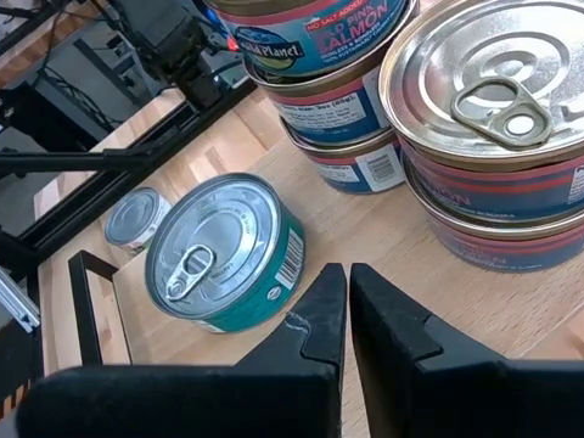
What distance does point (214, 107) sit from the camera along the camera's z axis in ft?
1.96

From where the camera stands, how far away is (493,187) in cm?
12.2

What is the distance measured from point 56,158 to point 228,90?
25.1 cm

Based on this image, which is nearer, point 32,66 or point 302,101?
point 302,101

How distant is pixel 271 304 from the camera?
0.656 ft

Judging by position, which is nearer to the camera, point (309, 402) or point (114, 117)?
point (309, 402)

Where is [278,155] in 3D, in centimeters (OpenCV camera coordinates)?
(-0.9, -4.4, 27.1)

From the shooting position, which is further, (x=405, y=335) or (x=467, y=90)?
(x=467, y=90)

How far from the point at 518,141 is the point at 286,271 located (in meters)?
0.12

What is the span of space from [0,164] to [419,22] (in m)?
0.55

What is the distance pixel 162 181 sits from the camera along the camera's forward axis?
585 mm

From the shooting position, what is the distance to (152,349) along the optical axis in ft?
0.77

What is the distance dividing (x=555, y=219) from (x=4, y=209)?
3214 mm

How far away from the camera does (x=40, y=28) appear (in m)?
1.38

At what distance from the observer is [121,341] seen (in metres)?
0.24

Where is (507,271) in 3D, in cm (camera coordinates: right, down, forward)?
(9.5, 2.3, 16.7)

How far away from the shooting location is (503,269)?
0.17 metres
